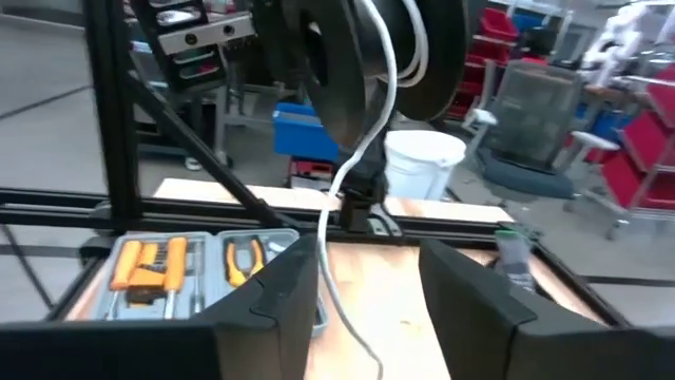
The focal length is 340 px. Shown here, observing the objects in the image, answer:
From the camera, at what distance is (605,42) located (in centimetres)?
268.4

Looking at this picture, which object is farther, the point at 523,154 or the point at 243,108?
the point at 243,108

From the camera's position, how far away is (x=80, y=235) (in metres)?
1.544

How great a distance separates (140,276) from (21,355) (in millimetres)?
433

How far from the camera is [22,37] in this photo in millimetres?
4518

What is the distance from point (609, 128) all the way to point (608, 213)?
722mm

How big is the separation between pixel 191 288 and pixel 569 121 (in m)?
2.386

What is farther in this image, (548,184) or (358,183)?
(548,184)

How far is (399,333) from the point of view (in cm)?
42.9

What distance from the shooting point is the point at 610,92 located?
2.681m

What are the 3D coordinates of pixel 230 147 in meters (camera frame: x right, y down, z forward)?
(-0.818, -0.336, 2.573)

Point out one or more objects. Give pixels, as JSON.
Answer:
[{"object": "hanging strand", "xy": [324, 232]}]

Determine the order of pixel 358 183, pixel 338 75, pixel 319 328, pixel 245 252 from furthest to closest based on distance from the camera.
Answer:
pixel 358 183
pixel 245 252
pixel 319 328
pixel 338 75

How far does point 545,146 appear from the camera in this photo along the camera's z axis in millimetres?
2125

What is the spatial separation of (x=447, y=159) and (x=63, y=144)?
247.9 centimetres

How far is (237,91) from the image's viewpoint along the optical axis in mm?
2832

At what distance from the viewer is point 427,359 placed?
401 mm

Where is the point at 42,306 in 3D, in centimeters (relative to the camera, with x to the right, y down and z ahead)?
(-105.1, 40.7, 119.9)
